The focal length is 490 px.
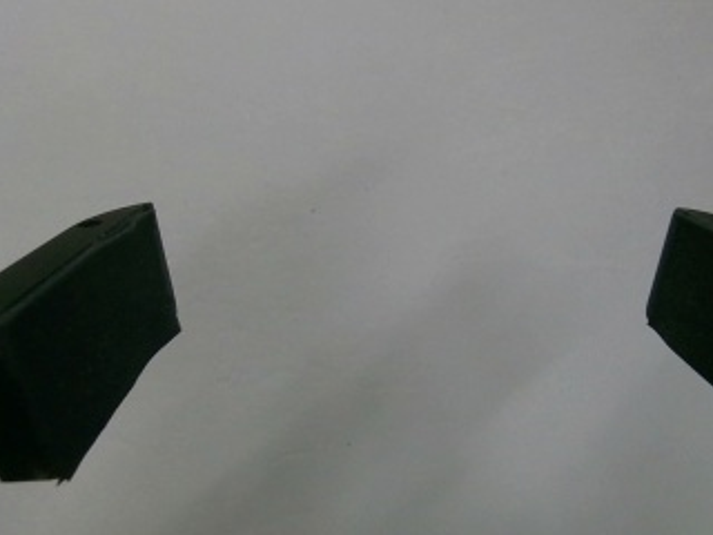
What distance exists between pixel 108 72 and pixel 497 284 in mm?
201

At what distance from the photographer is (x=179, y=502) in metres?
0.142

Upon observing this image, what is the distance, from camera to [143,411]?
155mm

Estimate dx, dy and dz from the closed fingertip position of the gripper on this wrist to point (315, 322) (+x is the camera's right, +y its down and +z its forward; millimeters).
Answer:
(-25, 23, 60)

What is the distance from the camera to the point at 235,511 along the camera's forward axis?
0.141 m

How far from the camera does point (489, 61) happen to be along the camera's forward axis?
0.227 meters

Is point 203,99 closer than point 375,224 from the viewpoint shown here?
No

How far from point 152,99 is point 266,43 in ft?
0.197

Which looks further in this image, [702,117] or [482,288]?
[702,117]

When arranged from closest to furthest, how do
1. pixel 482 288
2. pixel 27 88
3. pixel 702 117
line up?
1. pixel 482 288
2. pixel 702 117
3. pixel 27 88

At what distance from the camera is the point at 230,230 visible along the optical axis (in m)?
0.186

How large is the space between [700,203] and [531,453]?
0.125 metres

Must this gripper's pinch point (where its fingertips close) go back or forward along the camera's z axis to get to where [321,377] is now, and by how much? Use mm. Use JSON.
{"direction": "forward", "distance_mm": 51}

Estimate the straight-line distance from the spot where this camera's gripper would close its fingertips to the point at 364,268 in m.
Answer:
0.070

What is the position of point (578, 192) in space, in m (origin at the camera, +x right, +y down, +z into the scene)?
(0.089, -0.030, 0.189)

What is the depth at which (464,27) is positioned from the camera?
0.239 m

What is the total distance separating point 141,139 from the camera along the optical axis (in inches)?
8.26

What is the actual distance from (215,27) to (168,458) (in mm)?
201

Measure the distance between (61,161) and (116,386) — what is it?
164 millimetres

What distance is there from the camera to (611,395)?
0.151 metres

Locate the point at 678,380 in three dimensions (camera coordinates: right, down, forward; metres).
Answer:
(0.106, 0.037, 0.153)

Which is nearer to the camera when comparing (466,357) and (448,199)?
(466,357)

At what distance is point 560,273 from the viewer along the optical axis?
0.173 m

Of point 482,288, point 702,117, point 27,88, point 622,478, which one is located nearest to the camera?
point 622,478

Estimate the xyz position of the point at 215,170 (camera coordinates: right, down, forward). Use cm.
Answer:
(-5.7, -3.9, 20.0)

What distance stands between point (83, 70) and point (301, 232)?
0.140 meters

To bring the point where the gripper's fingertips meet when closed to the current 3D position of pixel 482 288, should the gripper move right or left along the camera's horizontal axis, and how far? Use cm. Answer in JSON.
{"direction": "right", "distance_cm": 3.4}
